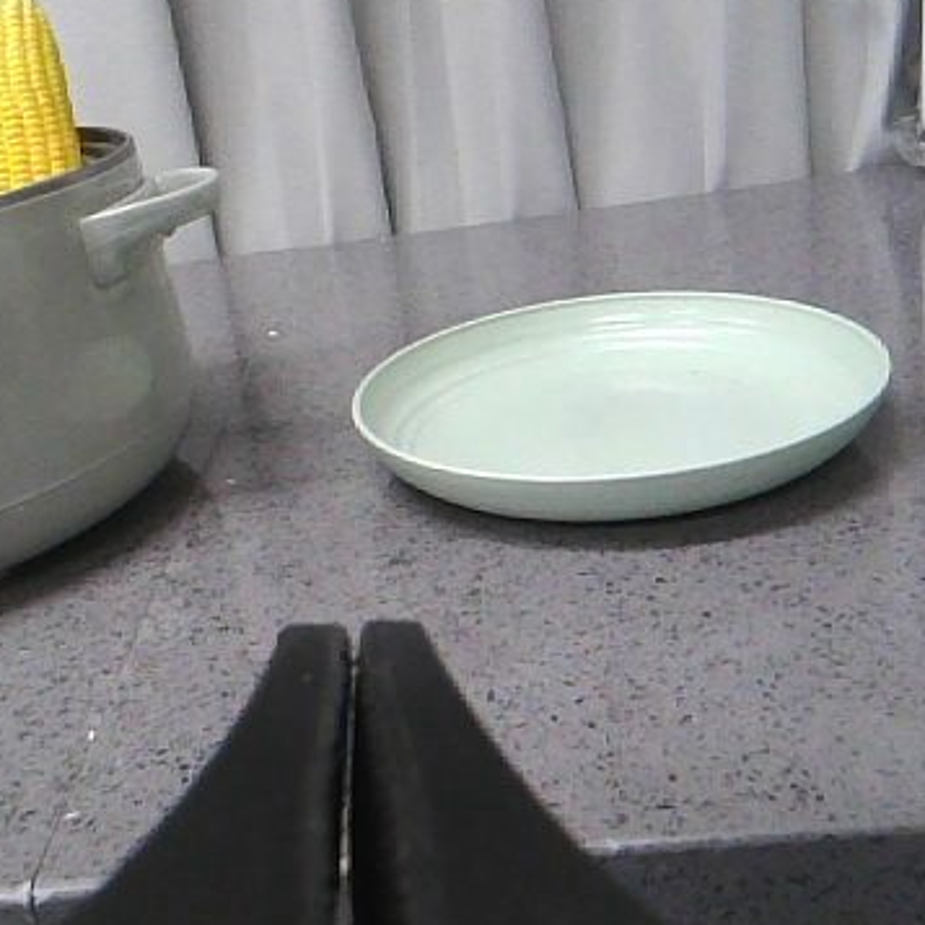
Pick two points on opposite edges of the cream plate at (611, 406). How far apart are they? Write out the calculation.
Actual span ≈ 18.8 cm
Edges: (353, 406), (874, 406)
Span in the image = 874 − 353 = 521 px
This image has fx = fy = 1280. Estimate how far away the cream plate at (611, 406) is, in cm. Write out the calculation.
Distance from the camera = focal length × actual span ÷ span in the image = 1280 × 18.8 ÷ 521 = 46.2 cm
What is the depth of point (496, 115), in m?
0.867
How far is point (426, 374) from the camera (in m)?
0.547
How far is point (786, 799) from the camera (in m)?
0.296
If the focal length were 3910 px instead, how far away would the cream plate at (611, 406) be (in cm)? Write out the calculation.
Distance from the camera = focal length × actual span ÷ span in the image = 3910 × 18.8 ÷ 521 = 141.1 cm
